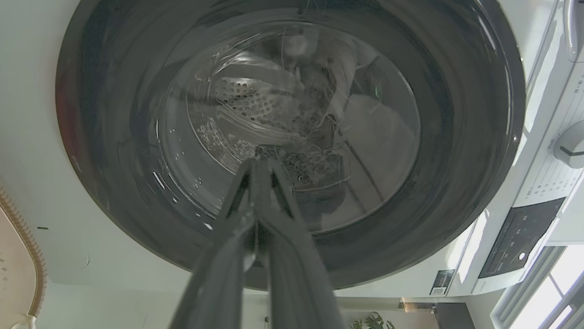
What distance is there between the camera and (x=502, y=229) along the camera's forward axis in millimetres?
494

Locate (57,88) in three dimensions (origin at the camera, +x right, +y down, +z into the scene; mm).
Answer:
(-243, -79, 319)

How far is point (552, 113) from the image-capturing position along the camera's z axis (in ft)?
1.265

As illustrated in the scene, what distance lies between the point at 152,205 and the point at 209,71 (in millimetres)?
200

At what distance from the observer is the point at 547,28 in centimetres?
32.7

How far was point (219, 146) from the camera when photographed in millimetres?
444

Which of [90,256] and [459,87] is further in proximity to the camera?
[90,256]

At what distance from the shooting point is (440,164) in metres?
0.383

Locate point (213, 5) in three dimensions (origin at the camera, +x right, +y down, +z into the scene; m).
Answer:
(-0.073, -0.151, 0.307)

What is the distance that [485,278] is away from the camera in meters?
0.573

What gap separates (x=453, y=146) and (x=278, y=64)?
205mm

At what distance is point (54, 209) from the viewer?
45.7 cm

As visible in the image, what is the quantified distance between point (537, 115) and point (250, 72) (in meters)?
0.319

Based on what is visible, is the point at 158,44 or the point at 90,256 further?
the point at 90,256

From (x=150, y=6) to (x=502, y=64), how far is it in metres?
0.319

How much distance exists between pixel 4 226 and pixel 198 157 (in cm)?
25.1

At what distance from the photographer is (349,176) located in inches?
17.82

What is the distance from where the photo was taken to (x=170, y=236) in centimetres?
46.9

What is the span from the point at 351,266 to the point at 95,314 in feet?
2.377

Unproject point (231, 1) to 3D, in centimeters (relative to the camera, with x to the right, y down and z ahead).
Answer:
(-5.7, -15.5, 30.7)

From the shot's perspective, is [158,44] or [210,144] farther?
[210,144]
